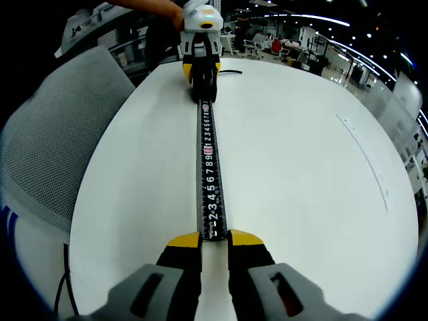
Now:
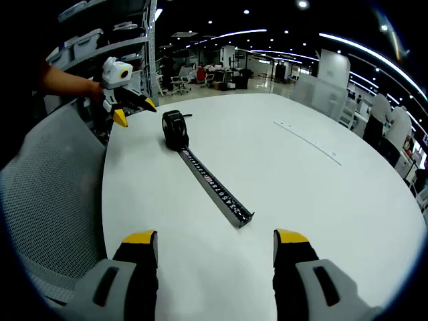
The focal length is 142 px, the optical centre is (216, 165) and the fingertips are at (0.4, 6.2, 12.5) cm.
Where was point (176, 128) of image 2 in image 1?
[201, 74]
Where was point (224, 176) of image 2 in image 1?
[236, 157]
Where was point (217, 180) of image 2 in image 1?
[217, 157]
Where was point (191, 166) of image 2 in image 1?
[199, 125]
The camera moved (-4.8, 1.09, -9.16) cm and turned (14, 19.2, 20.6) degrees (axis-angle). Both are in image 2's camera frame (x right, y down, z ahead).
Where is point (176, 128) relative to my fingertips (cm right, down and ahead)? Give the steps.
In image 1: (201, 74)
Lens distortion: large, but it mostly cancels out here
Corrected for the turn = (201, 74) rotated by (-14, -19.2, -20.6) degrees = (128, 128)
Disparity in x = 128 - 176 = -48 px
Pixels from centre = 128 - 216 = -88 px
Depth = (focal length * move right - pixels from centre * move ahead) / disparity = (142 * (-4.8) - (-88) * (-9.16)) / (-48) = (-681.6 - 806.08) / (-48) = -1487.68 / (-48) = 31.0 cm
Right of the camera ~ -9.2 cm
Down from the camera ~ -8.5 cm
From the fingertips = (right, down, depth) - fingertips = (-9.2, -8.5, 31.0) - (0.4, 6.2, 12.5) = (-9.6, -14.7, 18.5) cm
If I closed now, would that point be between the fingertips? no
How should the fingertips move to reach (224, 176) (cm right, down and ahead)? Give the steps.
In image 1: (236, 157)
Lens distortion: small
Corrected for the turn = (236, 157) rotated by (-14, -19.2, -20.6) degrees = (191, 194)
Disparity in x = 191 - 224 = -33 px
Pixels from centre = 191 - 216 = -25 px
Depth = (focal length * move right - pixels from centre * move ahead) / disparity = (142 * (-4.8) - (-25) * (-9.16)) / (-33) = (-681.6 - 229) / (-33) = -910.6 / (-33) = 27.6 cm
Right of the camera = (x - centre x) * depth / focal length = (224 - 216) * 27.6 / 142 = 1.6 cm
Down from the camera = (y - centre y) * depth / focal length = (176 - 165) * 27.6 / 142 = 2.1 cm
From the fingertips = (right, down, depth) - fingertips = (1.6, 2.1, 27.6) - (0.4, 6.2, 12.5) = (1.2, -4.1, 15.1) cm
If I closed now, would that point be between the fingertips? no
